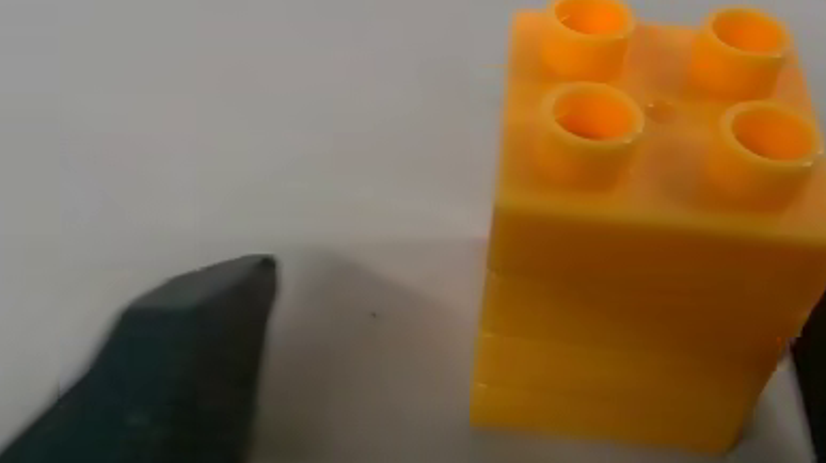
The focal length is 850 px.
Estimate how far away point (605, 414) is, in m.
0.094
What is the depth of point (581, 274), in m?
0.079
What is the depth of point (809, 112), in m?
0.082
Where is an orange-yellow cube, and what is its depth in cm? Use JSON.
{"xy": [662, 235], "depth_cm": 7.4}
